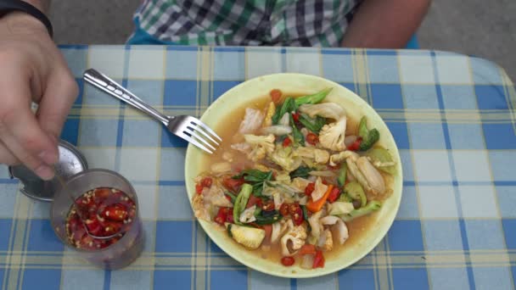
Tip to tip, the silver fork located at column 171, row 123 measures about 182 mm.
The width of the food on plate located at column 295, row 178 is 236 mm.
The fork handle located at column 122, row 94 and the food on plate located at column 295, row 178 are 239 mm apart.
In reality, the glass of chili sauce located at column 99, row 218 is 93 mm wide.
The estimate for the length of the fork handle located at column 122, row 94 is 122 mm.
